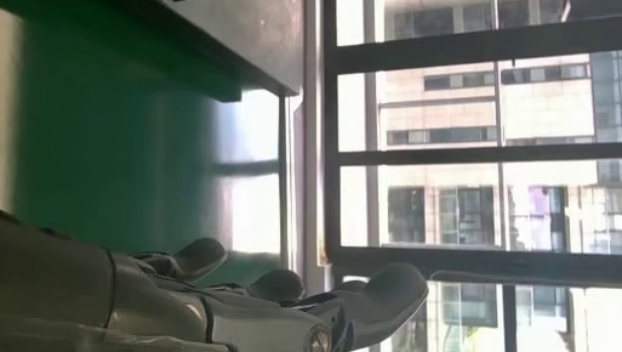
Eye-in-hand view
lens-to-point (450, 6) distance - 2.5 meters
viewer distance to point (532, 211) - 2.2 meters
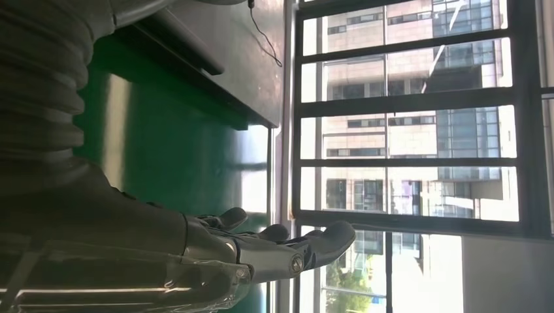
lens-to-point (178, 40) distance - 0.3 meters
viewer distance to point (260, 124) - 0.7 meters
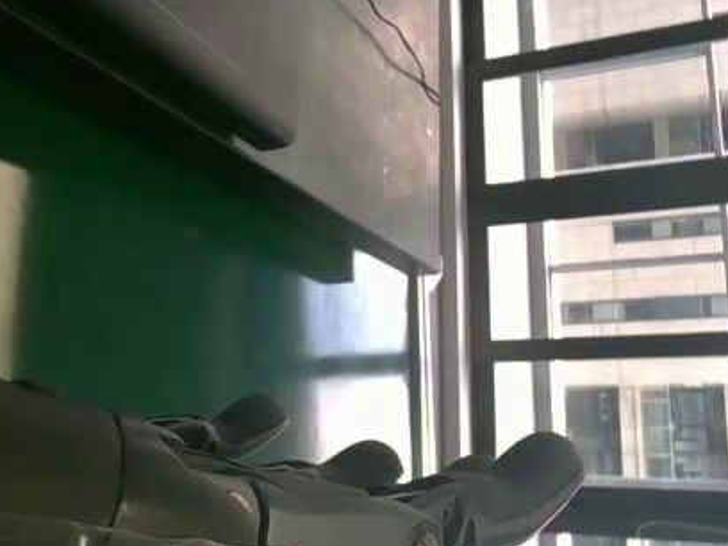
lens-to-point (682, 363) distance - 2.3 meters
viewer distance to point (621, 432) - 2.3 meters
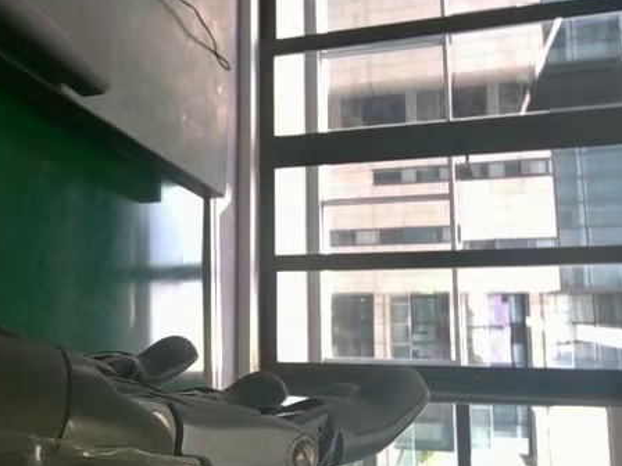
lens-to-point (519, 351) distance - 2.2 meters
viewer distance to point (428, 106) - 2.5 meters
